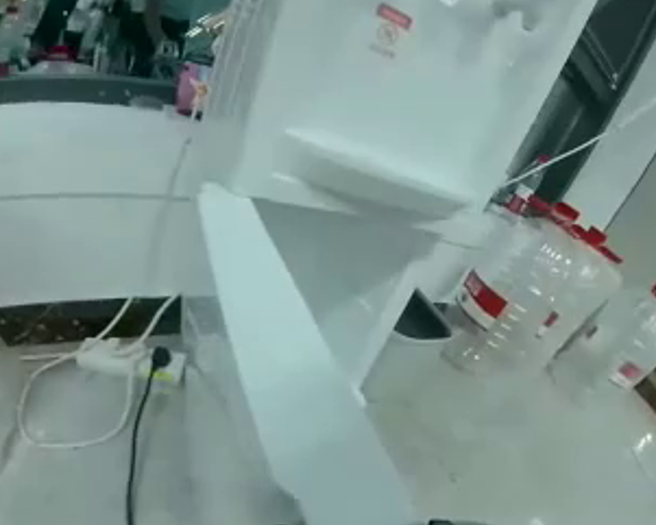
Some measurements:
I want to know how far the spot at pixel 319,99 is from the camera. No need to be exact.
29 centimeters
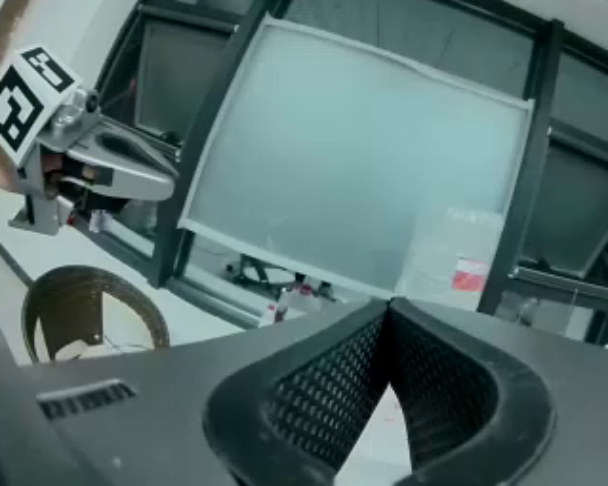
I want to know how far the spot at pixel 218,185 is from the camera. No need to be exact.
158 centimeters
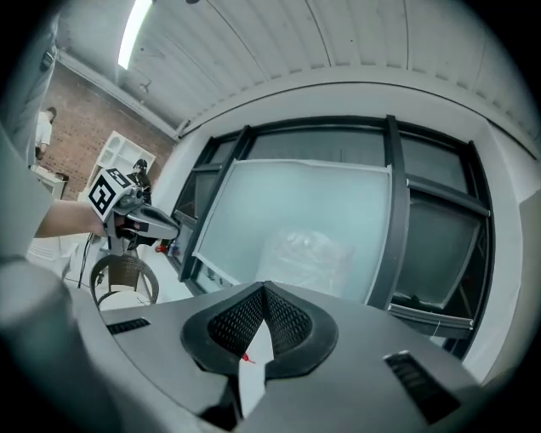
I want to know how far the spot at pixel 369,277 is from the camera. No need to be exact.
64 centimeters
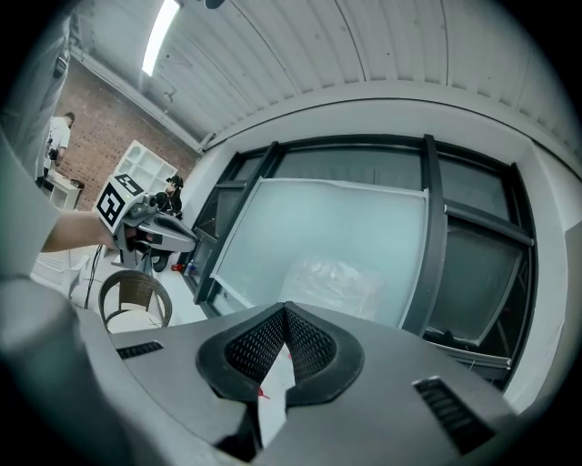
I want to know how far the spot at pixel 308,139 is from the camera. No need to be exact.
138 centimeters
